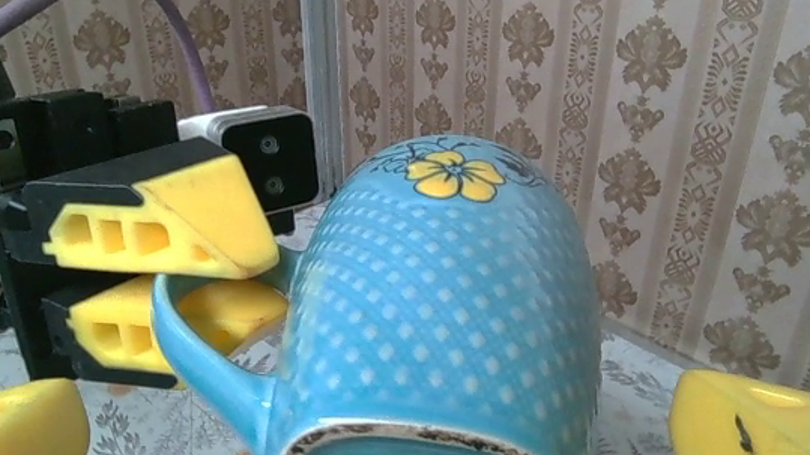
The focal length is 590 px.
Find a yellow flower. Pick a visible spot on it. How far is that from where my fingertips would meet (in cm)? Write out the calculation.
Where the fingertips would meet: pixel (378, 404), depth ≈ 9.3 cm
Yellow flower: pixel (456, 177), depth ≈ 13.6 cm
Ahead = object depth - fingertip depth = 13.6 - 9.3 = 4.3 cm
Right of the fingertips ≈ 1.8 cm
Down from the fingertips ≈ -3.6 cm
Straight-line distance = sqrt(ahead^2 + right^2 + down^2) = sqrt(4.3^2 + 1.8^2 + (-3.6)^2) = 5.9 cm
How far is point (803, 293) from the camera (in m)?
0.522
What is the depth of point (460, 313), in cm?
10.5
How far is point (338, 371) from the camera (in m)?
0.099
